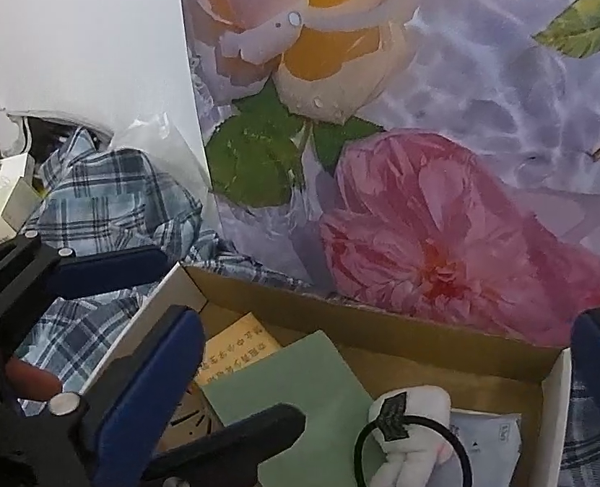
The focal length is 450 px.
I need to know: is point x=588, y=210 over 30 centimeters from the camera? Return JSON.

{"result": false}

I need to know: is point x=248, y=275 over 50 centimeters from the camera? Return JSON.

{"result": false}

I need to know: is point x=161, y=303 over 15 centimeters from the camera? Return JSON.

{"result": true}

